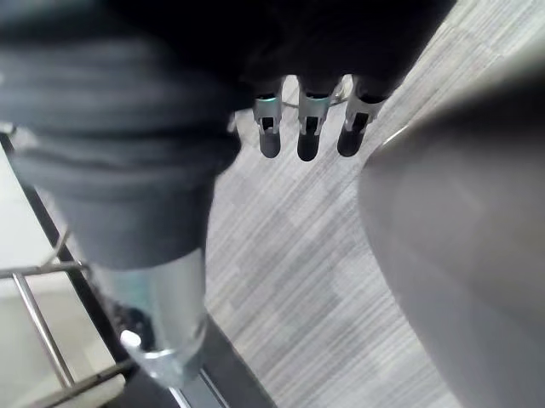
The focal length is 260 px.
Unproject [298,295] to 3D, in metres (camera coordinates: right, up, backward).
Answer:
(0.083, -0.206, -0.649)

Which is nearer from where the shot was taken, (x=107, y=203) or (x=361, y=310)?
(x=107, y=203)

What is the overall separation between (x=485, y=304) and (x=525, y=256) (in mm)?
34

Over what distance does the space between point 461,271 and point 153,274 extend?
0.164m

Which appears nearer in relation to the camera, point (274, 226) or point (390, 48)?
point (390, 48)

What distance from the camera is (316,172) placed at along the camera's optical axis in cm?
65.3

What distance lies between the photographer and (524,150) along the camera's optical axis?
4.77 inches

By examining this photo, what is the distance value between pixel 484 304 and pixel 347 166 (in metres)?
0.526

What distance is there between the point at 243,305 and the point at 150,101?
0.710 m

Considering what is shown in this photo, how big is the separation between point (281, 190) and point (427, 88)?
1.299 ft

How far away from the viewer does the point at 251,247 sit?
2.311ft

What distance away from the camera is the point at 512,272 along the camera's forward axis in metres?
0.121

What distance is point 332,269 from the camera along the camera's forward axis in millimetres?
623

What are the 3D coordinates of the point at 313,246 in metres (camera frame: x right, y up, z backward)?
(0.120, -0.080, -0.643)

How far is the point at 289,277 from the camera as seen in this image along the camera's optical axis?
2.170ft

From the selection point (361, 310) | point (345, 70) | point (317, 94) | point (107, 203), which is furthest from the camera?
point (361, 310)

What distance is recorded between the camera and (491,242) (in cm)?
13.1

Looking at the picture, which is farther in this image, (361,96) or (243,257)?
(243,257)

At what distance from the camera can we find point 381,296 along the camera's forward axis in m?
0.578

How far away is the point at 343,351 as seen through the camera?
0.601 meters

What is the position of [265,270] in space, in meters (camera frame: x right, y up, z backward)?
(-0.001, -0.152, -0.687)

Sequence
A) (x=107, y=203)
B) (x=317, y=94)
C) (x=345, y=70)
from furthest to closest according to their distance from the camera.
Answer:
(x=317, y=94), (x=345, y=70), (x=107, y=203)

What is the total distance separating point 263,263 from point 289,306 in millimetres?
129
